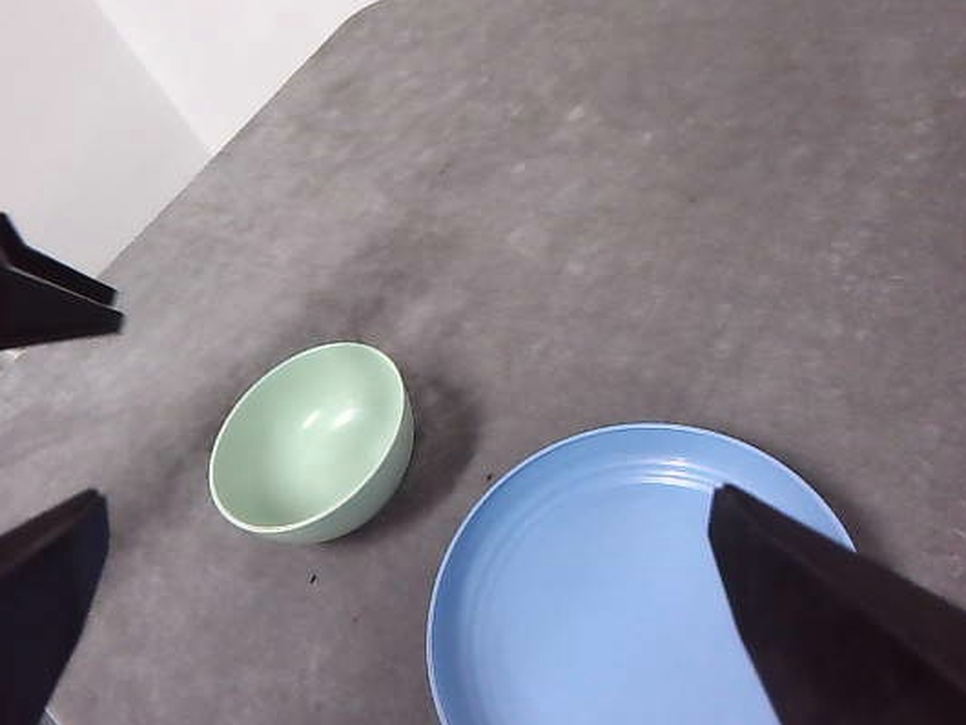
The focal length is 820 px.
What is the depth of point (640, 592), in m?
0.40
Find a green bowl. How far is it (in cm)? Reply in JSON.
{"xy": [310, 456], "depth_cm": 55.4}
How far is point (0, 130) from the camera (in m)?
1.36
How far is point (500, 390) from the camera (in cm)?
52.6
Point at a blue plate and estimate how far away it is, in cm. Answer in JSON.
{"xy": [582, 636], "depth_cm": 39.7}
